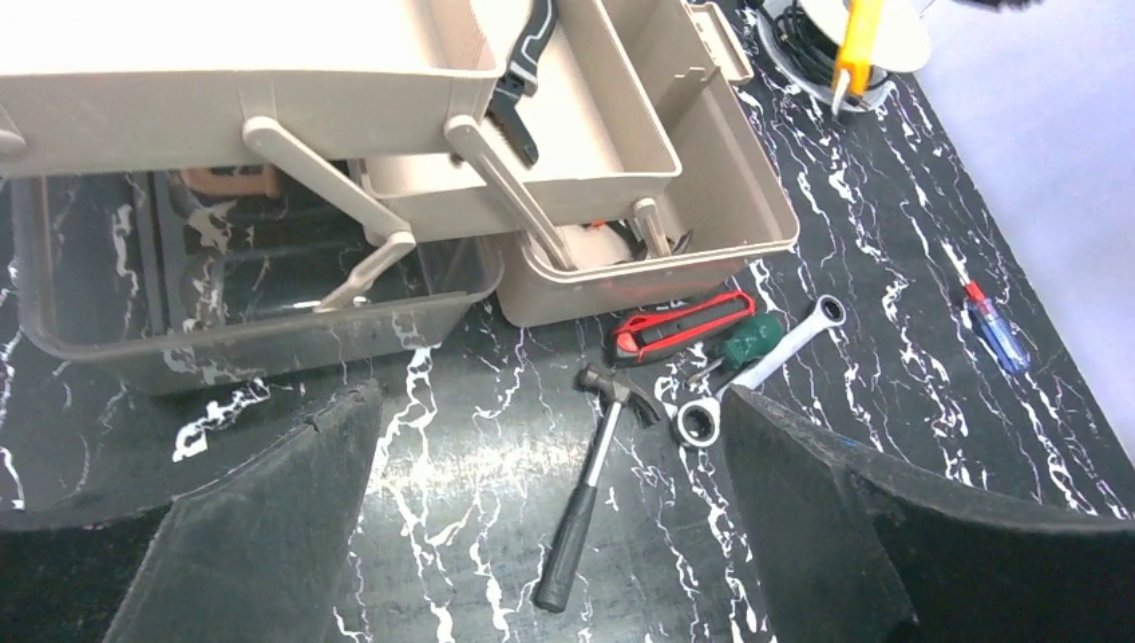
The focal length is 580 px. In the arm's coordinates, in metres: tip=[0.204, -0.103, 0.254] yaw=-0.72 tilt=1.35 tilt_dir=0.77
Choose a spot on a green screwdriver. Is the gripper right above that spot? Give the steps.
Green screwdriver: pixel (758, 334)
Where the gripper would land: (426, 521)
Error right in the image: about 0.247 m
Error up in the image: about 0.150 m
Image right, in the arm's axes = (cos(yaw), sin(yaw)) = (cos(-0.72), sin(-0.72)) = (0.752, -0.659)
Image up, in the arm's axes = (-sin(yaw), cos(yaw)) = (0.659, 0.752)
Move = error right * image right + error up * image up = 0.247 * (0.752, -0.659) + 0.150 * (0.659, 0.752) = (0.285, -0.050) m
Target = tip + move = (0.204, -0.103) + (0.285, -0.050) = (0.489, -0.153) m
Length of the move = sqrt(0.285^2 + (-0.050)^2) = 0.289 m
Lined up (within 0.02 m)? 0.289 >= 0.02, so no
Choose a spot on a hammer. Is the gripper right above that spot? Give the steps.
Hammer: pixel (624, 394)
Where the gripper would land: (426, 521)
Error right in the image: about 0.131 m
Error up in the image: about 0.091 m
Image right, in the arm's axes = (cos(yaw), sin(yaw)) = (cos(-0.72), sin(-0.72)) = (0.752, -0.659)
Image up, in the arm's axes = (-sin(yaw), cos(yaw)) = (0.659, 0.752)
Move = error right * image right + error up * image up = 0.131 * (0.752, -0.659) + 0.091 * (0.659, 0.752) = (0.158, -0.018) m
Target = tip + move = (0.204, -0.103) + (0.158, -0.018) = (0.362, -0.121) m
Length of the move = sqrt(0.158^2 + (-0.018)^2) = 0.159 m
Lined up (within 0.02 m)? 0.159 >= 0.02, so no
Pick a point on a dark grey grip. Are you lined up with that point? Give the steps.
Dark grey grip: pixel (553, 592)
Where the gripper would land: (426, 521)
Error right in the image: about 0.079 m
Error up in the image: about -0.040 m
Image right, in the arm's axes = (cos(yaw), sin(yaw)) = (cos(-0.72), sin(-0.72)) = (0.752, -0.659)
Image up, in the arm's axes = (-sin(yaw), cos(yaw)) = (0.659, 0.752)
Move = error right * image right + error up * image up = 0.079 * (0.752, -0.659) + (-0.040) * (0.659, 0.752) = (0.033, -0.082) m
Target = tip + move = (0.204, -0.103) + (0.033, -0.082) = (0.237, -0.185) m
Length of the move = sqrt(0.033^2 + (-0.082)^2) = 0.088 m
Lined up (within 0.02 m)? 0.088 >= 0.02, so no
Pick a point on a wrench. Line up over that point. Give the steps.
Wrench: pixel (695, 425)
Where the gripper would land: (426, 521)
Error right in the image: about 0.198 m
Error up in the image: about 0.079 m
Image right, in the arm's axes = (cos(yaw), sin(yaw)) = (cos(-0.72), sin(-0.72)) = (0.752, -0.659)
Image up, in the arm's axes = (-sin(yaw), cos(yaw)) = (0.659, 0.752)
Move = error right * image right + error up * image up = 0.198 * (0.752, -0.659) + 0.079 * (0.659, 0.752) = (0.201, -0.071) m
Target = tip + move = (0.204, -0.103) + (0.201, -0.071) = (0.405, -0.174) m
Length of the move = sqrt(0.201^2 + (-0.071)^2) = 0.213 m
Already lined up (within 0.02 m)? 0.213 >= 0.02, so no
